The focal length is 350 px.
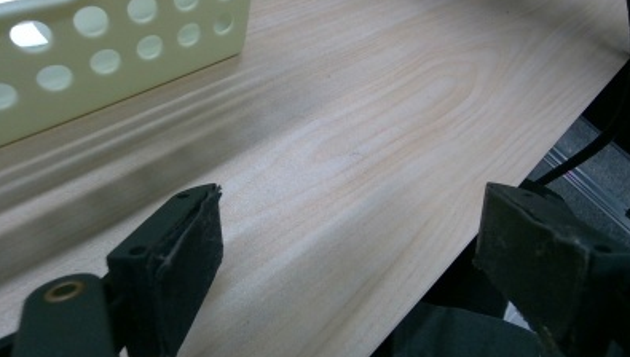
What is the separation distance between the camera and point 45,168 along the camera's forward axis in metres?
0.113

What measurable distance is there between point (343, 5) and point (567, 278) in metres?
0.182

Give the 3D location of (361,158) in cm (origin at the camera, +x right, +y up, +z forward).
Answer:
(2.0, 0.9, 14.8)

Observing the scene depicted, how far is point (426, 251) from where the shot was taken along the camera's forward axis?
134mm

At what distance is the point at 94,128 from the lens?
0.407 feet

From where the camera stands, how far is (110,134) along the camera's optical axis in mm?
124

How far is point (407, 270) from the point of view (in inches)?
5.04

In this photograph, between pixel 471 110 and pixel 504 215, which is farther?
pixel 471 110

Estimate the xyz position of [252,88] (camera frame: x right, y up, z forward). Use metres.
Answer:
(-0.027, 0.039, 0.151)

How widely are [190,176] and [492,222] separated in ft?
0.321

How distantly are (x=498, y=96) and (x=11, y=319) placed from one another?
0.225 meters

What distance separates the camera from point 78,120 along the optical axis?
0.407 ft

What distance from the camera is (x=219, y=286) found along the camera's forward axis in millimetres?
109

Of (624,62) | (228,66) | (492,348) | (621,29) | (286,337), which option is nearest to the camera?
(286,337)

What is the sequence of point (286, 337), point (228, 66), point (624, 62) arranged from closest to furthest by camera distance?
point (286, 337) → point (228, 66) → point (624, 62)

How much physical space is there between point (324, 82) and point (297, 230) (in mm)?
76

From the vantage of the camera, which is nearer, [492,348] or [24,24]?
[24,24]

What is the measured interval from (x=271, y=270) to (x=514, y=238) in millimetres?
73

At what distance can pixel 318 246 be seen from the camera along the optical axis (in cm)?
12.4

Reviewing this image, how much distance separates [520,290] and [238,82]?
0.420 feet

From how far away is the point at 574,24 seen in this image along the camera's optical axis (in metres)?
0.263

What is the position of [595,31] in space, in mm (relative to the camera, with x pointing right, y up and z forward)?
(223, 117, 266)

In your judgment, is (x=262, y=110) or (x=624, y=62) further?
(x=624, y=62)
